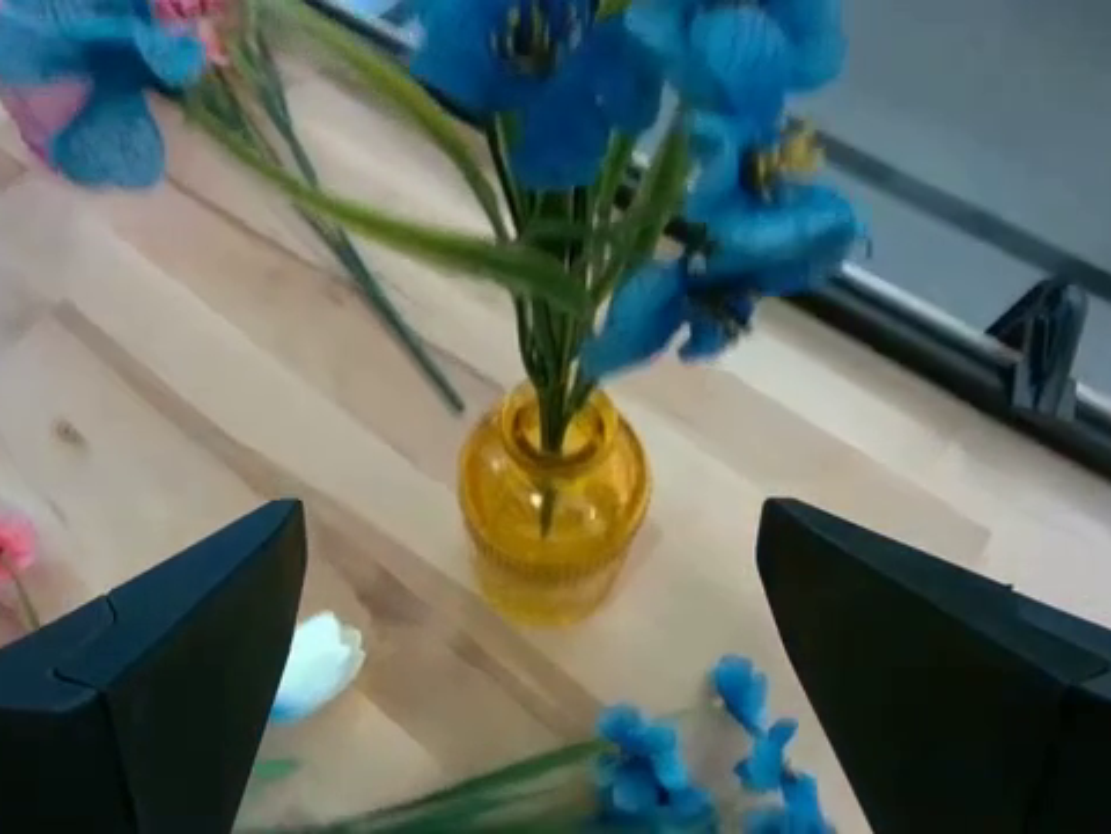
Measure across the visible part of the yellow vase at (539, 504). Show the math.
Actual span ≈ 6.0 cm
Edges: (459, 497), (641, 515)
Span in pixels = √((641 - 459)² + (515 - 497)²) = 183 px
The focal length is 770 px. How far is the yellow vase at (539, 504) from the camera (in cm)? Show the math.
Depth = focal length · actual span / span in pixels = 770 · 6.0 / 183 = 25.2 cm
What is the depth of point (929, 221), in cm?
151.7
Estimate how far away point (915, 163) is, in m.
1.591
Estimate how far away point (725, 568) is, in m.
0.330
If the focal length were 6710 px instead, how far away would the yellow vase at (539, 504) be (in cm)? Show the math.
Depth = focal length · actual span / span in pixels = 6710 · 6.0 / 183 = 220.0 cm
